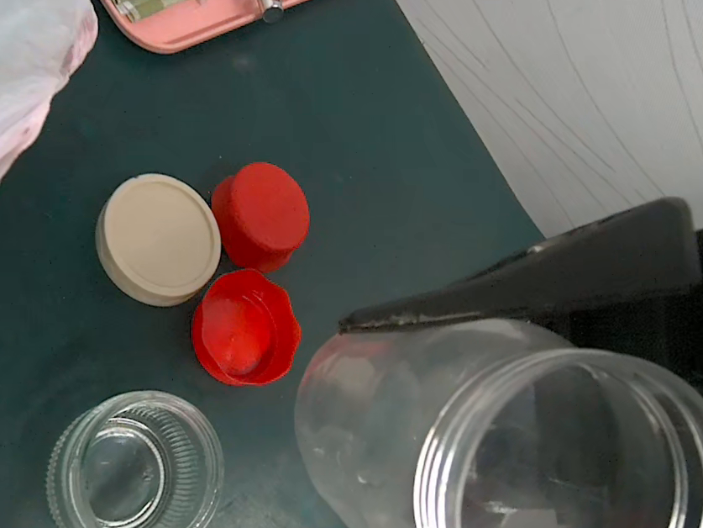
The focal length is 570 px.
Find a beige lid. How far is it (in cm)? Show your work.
Pixel: (160, 239)
Edges: (114, 284), (200, 197)
Size in the image = sqrt((200 - 114)**2 + (284 - 197)**2) = 122 px
Real size ~ 8.0 cm
Distance = focal length * real size / size in the image = 570 * 8.0 / 122 = 37.4 cm
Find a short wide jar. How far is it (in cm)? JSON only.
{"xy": [135, 470], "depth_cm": 33.5}
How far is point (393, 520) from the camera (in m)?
0.119
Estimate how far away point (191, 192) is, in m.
0.379
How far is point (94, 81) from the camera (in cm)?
38.3
